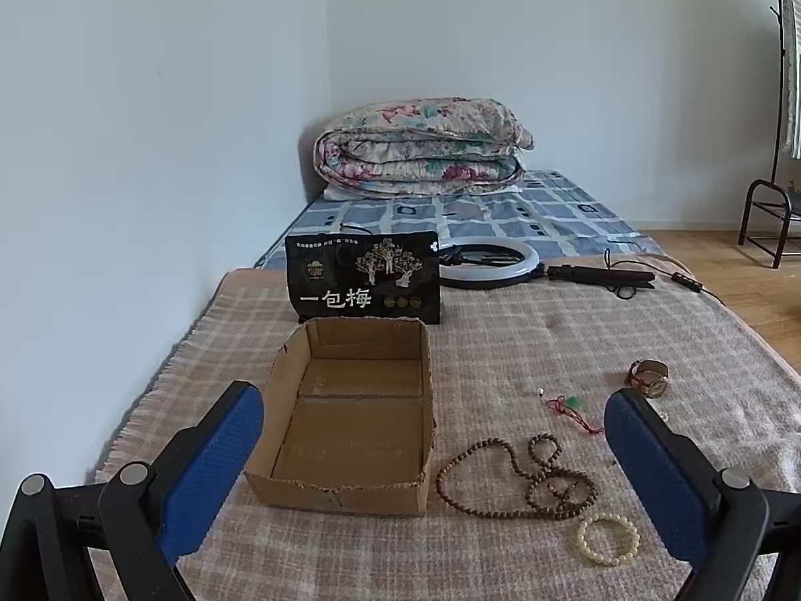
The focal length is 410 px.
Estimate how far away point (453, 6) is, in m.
1.57
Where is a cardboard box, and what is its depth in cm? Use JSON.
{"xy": [347, 435], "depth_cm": 42.6}
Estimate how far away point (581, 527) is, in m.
0.30
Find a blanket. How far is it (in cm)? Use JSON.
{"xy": [422, 144], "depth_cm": 135.3}
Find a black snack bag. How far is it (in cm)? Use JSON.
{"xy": [336, 274], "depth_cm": 62.3}
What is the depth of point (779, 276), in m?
1.44
